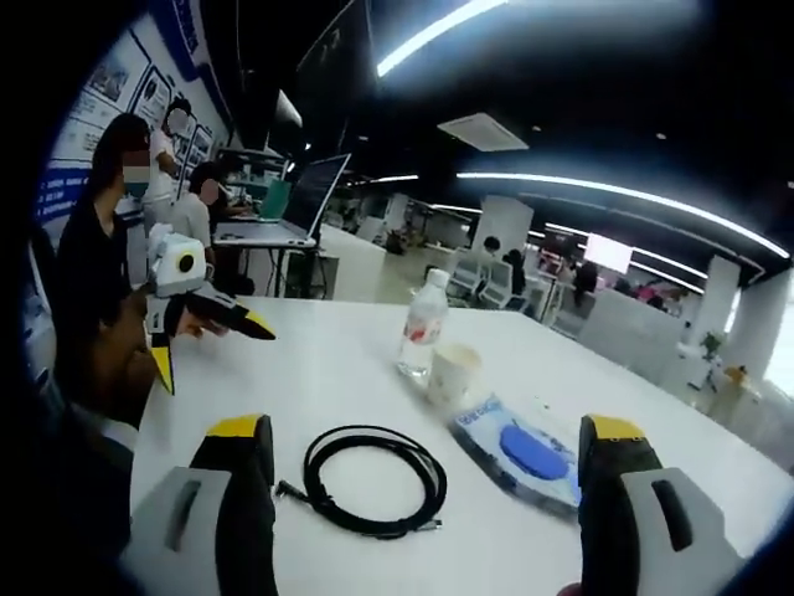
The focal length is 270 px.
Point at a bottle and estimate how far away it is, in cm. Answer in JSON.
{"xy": [428, 309], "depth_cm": 39.2}
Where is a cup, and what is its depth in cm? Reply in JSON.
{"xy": [455, 363], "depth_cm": 32.7}
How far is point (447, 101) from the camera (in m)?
2.58
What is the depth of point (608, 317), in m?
0.94
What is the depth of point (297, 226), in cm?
66.5
